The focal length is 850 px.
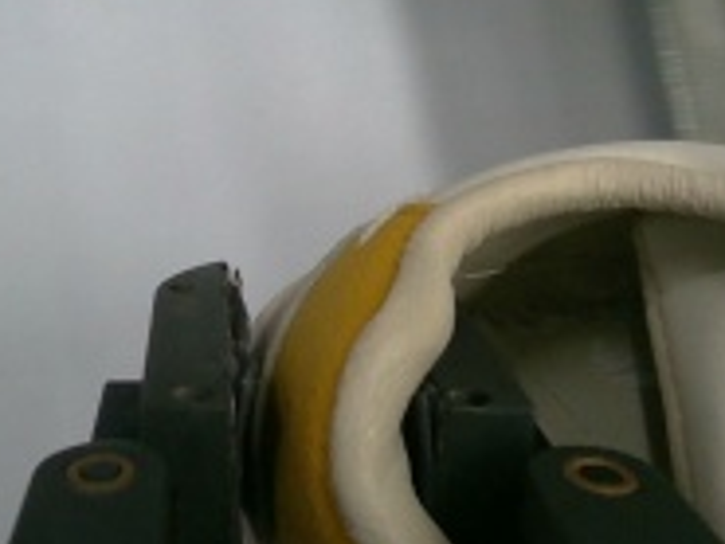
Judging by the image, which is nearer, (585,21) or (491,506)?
(491,506)

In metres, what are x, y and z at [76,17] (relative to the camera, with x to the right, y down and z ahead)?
(-0.061, -0.055, 0.177)

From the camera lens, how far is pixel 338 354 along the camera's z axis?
0.081m

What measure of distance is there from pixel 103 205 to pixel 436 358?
110 mm

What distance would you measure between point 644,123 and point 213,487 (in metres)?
0.175

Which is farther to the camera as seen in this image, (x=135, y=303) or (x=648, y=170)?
(x=135, y=303)

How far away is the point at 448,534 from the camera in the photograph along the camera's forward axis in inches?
3.05

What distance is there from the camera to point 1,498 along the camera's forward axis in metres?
0.157

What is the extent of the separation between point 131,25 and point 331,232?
0.063 m

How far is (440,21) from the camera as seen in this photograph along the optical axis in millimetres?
205

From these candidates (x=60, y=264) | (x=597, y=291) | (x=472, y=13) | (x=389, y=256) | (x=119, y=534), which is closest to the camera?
(x=119, y=534)

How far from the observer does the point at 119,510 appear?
62 mm

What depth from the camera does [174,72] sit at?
182mm

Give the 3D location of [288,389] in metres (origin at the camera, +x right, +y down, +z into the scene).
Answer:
(-0.007, 0.011, 0.082)

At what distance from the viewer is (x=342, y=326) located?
83 mm

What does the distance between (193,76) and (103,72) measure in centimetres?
2.0

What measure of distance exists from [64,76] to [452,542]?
13.7 centimetres

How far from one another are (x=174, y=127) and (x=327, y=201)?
0.121 feet

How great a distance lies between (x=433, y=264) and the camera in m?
0.087

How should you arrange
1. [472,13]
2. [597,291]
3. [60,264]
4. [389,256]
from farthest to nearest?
1. [472,13]
2. [60,264]
3. [597,291]
4. [389,256]

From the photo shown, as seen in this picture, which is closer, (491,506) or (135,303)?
(491,506)

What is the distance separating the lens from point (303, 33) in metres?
0.193

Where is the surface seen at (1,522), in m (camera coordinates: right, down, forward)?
(-0.070, 0.049, 0.157)
